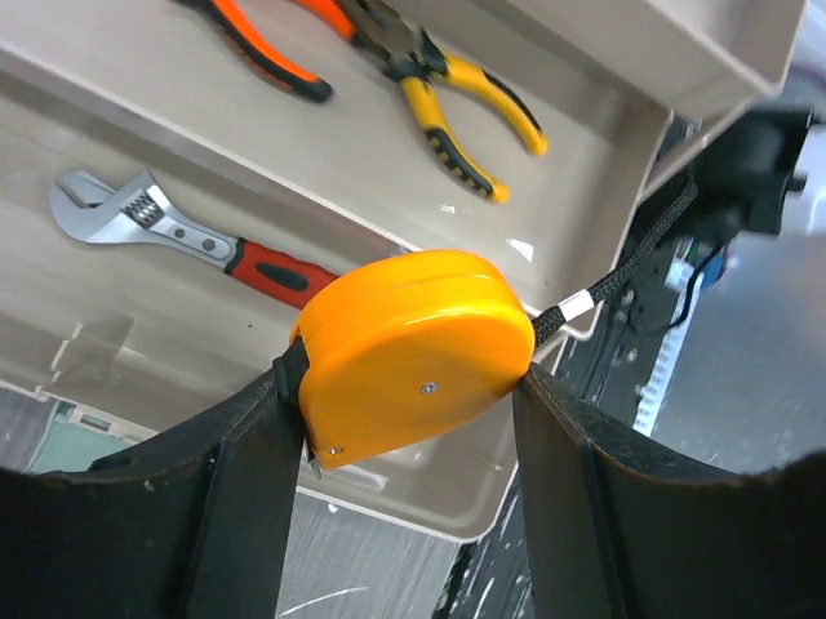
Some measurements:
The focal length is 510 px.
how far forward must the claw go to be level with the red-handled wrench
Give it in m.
Around 0.18 meters

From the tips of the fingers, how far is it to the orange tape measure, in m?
Around 0.05 meters

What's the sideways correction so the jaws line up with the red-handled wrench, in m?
0.15 meters to the left

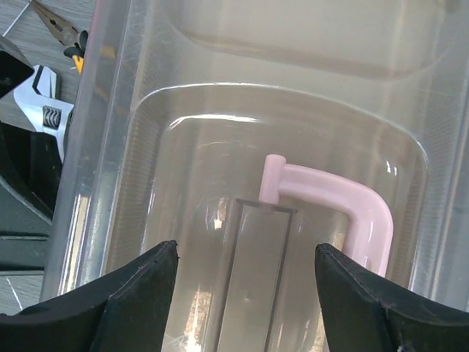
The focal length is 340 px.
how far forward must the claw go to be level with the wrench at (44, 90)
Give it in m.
Around 0.24 meters

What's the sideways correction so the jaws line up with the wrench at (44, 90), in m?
0.21 meters to the left

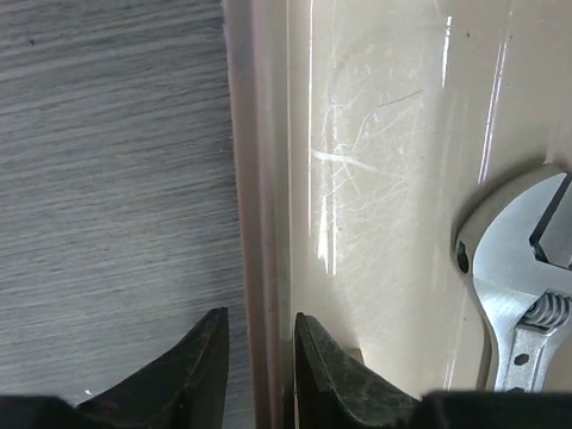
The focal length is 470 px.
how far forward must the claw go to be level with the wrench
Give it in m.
Around 0.02 meters

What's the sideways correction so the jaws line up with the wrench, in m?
0.10 meters to the right

